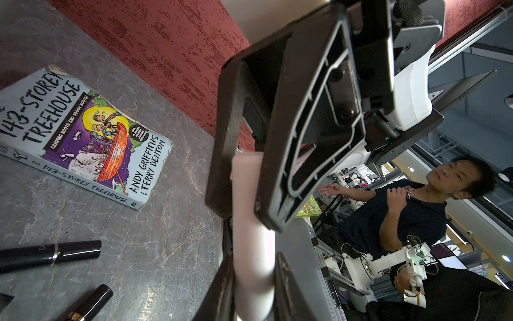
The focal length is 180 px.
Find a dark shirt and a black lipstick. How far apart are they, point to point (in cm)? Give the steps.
Dark shirt: pixel (423, 215), depth ≈ 97.8 cm
Black lipstick: pixel (49, 256), depth ≈ 17.9 cm
Difference across the image ≈ 114.0 cm
Depth difference = 97.8 - 17.9 = 79.9 cm
Total distance = √(difference across the image² + depth difference²) = √(114.0² + 79.9²) = 139.2 cm
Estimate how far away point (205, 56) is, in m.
0.518
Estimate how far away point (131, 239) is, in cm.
25.9
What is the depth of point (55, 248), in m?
0.184
